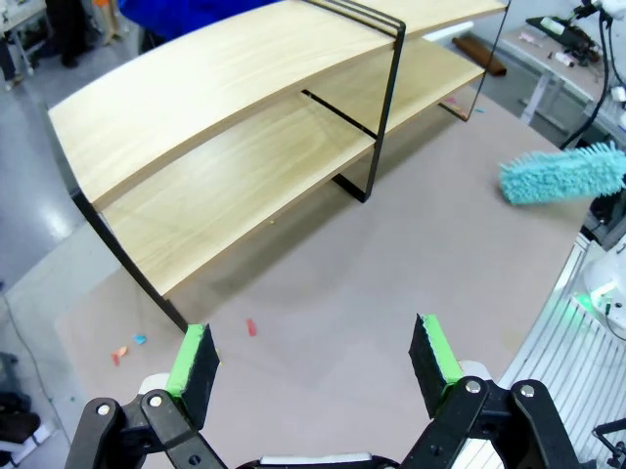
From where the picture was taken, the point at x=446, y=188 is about 70.9 cm away.
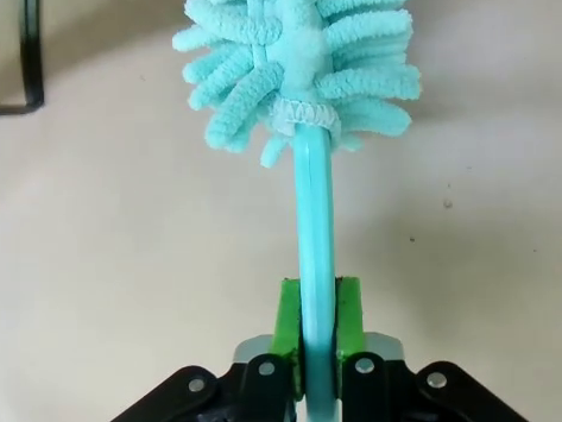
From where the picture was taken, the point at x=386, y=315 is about 23.2 cm away.
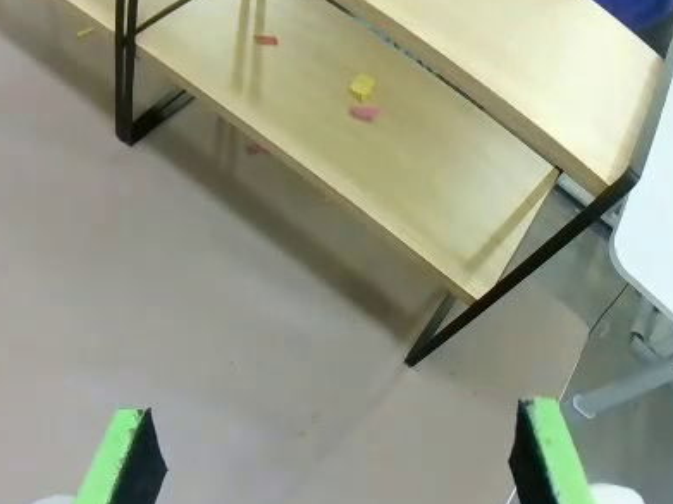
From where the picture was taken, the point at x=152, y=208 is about 64.4 cm away.
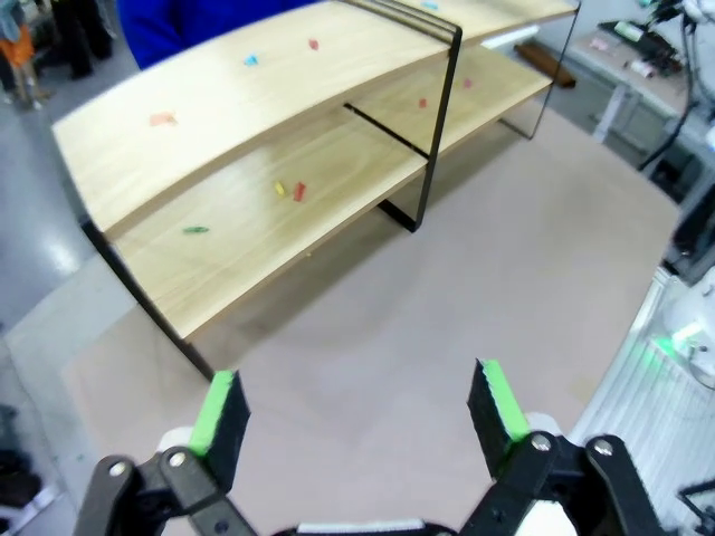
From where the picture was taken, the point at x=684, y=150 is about 189.1 cm away.
